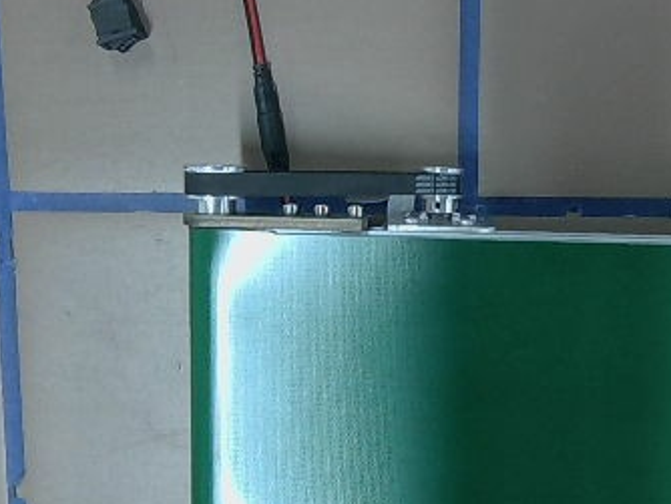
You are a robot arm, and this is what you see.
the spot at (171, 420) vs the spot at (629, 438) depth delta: 11.8 cm
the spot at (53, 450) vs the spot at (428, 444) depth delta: 11.9 cm
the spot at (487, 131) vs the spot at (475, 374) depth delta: 6.5 cm
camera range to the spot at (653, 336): 37.6 cm
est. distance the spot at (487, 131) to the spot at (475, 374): 12.8 cm
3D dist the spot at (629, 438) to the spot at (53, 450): 30.2 cm
